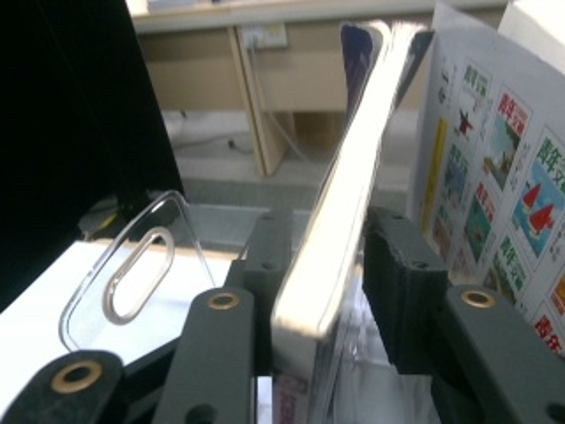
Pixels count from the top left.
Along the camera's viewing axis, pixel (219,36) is 1.49 m out.
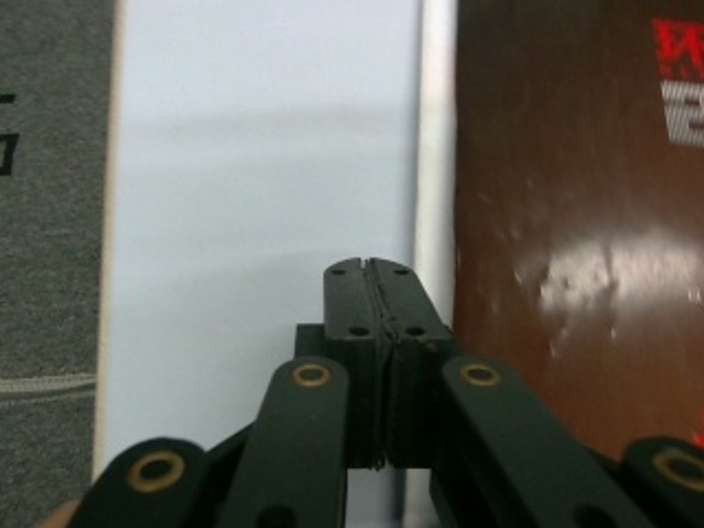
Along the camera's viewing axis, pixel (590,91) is 0.15 m out.
